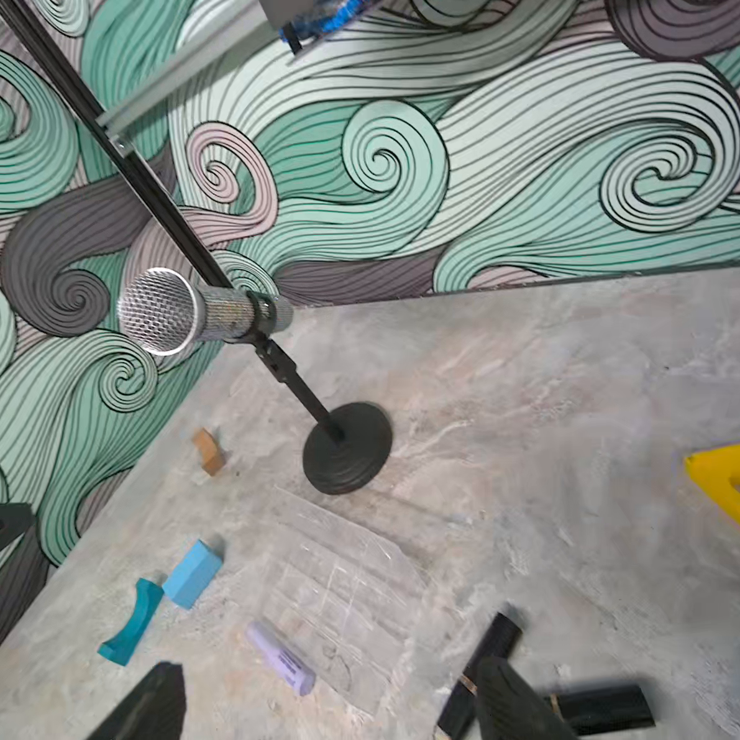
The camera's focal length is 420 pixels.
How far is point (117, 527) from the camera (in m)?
0.57
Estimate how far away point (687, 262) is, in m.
0.39
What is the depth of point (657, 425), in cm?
31.4
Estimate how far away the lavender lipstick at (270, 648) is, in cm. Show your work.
Real size ≈ 7.7 cm
Edge pixels: (248, 626), (311, 689)
Size in pixels = √((311 − 248)² + (689 − 626)²) = 89 px
Depth = focal length × real size / size in pixels = 420 × 7.7 / 89 = 36.3 cm
